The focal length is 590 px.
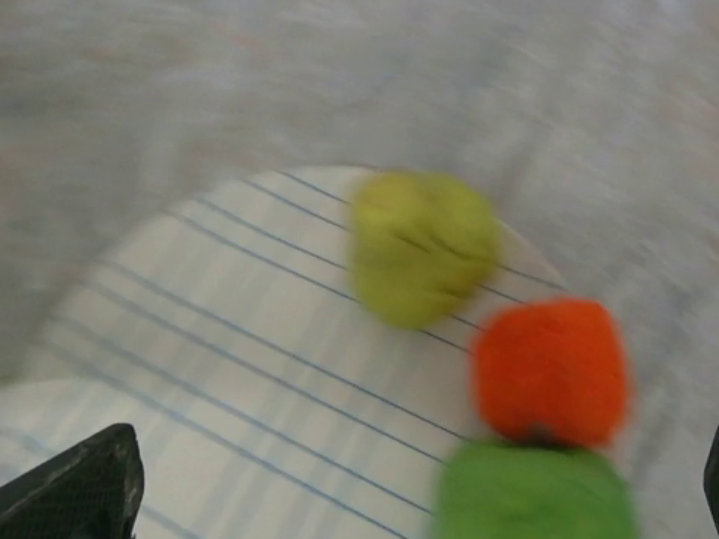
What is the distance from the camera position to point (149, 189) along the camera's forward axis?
32.0cm

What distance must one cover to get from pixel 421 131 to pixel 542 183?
0.242ft

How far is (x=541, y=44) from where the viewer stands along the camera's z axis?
0.350m

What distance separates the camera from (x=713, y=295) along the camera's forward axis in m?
0.270

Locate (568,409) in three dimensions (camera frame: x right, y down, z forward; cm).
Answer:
(7.0, 4.7, 19.4)

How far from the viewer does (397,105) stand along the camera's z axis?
335 mm

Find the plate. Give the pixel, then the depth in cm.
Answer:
[228, 406], 26.0 cm

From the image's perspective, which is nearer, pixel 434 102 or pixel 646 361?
pixel 646 361

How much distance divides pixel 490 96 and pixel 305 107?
10.7 cm

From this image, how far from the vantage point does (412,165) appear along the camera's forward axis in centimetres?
31.5

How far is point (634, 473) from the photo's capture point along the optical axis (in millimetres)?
239

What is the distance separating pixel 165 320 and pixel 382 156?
0.451ft

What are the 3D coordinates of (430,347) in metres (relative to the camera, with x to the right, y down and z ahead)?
(0.032, 0.035, 0.264)

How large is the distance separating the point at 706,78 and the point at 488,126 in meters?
0.140

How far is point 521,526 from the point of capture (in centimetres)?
16.9

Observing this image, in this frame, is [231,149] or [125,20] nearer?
[231,149]

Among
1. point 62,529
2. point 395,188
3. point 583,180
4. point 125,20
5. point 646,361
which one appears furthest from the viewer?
point 125,20

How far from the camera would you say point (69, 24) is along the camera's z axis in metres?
0.382
